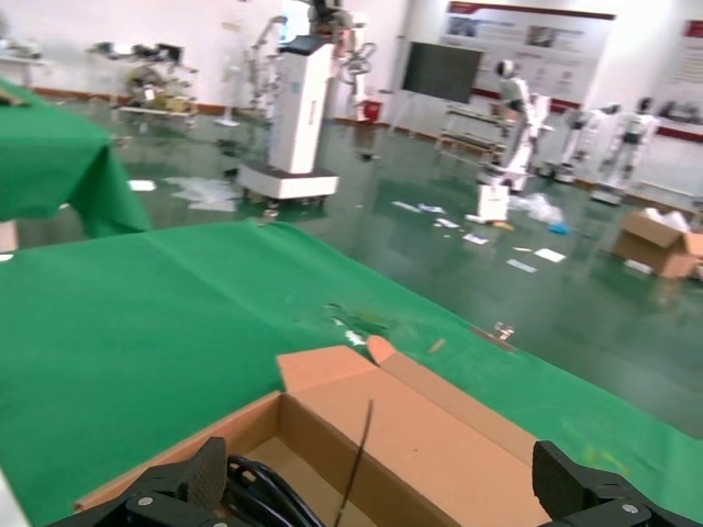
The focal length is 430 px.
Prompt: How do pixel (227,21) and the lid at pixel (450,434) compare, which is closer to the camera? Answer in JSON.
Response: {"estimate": "lid at pixel (450,434)"}

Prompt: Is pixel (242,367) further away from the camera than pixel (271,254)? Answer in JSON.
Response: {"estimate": false}

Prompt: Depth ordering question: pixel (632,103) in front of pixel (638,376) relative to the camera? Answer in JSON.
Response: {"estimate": false}

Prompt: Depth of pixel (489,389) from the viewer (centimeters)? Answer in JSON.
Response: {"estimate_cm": 55.8}

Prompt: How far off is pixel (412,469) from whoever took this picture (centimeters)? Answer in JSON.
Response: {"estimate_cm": 35.8}

